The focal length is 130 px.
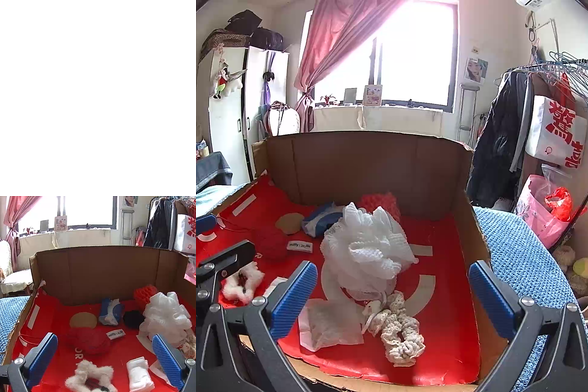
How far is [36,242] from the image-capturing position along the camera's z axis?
1591 mm

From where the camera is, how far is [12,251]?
1.502 meters

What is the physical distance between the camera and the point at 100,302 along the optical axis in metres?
0.310

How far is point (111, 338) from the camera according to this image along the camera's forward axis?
0.195 meters

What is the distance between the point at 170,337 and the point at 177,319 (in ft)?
0.100

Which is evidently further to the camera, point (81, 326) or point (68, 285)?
point (68, 285)

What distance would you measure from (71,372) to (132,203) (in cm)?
197.8

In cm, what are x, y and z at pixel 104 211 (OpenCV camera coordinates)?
(8.7, -121.5, 159.4)

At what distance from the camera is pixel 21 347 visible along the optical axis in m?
0.143

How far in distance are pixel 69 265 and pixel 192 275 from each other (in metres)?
0.873

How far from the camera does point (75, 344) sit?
7.22 inches

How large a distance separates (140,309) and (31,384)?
0.244 metres

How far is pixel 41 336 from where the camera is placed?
186 millimetres

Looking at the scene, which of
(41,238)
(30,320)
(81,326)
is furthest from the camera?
(41,238)

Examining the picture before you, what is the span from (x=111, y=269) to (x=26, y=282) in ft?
4.269

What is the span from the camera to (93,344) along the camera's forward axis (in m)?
0.173

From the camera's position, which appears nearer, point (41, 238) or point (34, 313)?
point (34, 313)

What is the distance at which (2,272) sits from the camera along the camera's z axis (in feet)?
4.013

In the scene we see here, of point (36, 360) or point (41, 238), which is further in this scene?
point (41, 238)

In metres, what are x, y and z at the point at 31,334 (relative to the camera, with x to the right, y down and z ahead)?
(-0.107, 0.062, 0.176)

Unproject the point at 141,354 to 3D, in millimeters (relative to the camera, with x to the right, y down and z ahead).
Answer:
(68, 95, 178)

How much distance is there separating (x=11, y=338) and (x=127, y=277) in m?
0.258

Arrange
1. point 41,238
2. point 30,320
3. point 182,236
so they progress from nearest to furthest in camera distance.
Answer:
1. point 30,320
2. point 182,236
3. point 41,238
